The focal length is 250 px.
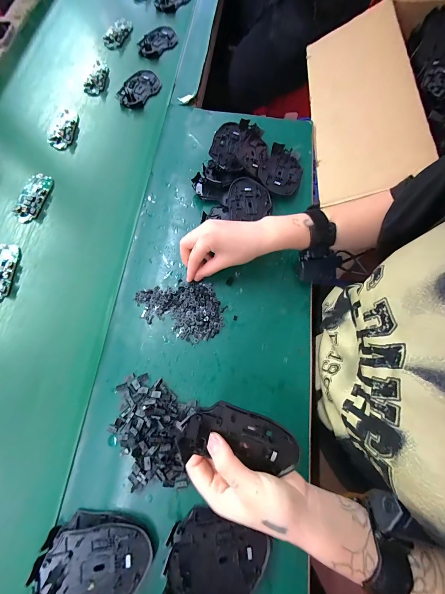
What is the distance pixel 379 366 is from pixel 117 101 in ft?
2.19

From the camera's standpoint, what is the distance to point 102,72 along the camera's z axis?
53.1 centimetres

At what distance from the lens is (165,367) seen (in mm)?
350

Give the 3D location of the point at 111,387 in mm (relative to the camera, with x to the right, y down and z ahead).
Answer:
(-152, 125, 339)

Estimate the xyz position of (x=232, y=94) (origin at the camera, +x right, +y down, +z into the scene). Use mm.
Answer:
(53, -1079, 1319)

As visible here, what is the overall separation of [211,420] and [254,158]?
17.03 inches

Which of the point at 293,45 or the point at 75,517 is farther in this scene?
the point at 293,45

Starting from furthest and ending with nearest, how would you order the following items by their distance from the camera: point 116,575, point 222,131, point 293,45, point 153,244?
1. point 293,45
2. point 222,131
3. point 153,244
4. point 116,575

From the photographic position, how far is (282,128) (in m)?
0.48

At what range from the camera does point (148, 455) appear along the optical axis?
302 millimetres

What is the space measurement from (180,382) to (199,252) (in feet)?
0.60

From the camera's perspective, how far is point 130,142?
0.48 m

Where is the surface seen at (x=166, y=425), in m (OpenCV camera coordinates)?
(-0.071, 0.163, 0.314)

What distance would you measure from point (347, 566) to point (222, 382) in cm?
20.6

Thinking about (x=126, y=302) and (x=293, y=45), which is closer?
(x=126, y=302)

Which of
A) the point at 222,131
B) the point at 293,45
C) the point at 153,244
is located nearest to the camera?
the point at 153,244

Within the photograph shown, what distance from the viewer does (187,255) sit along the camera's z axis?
0.37 meters

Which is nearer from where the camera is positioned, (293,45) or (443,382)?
(443,382)

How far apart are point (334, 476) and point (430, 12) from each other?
961 mm

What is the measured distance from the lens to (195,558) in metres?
0.27

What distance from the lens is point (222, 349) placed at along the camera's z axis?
0.36m

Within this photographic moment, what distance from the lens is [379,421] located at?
227mm

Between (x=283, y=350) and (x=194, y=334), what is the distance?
13.2cm
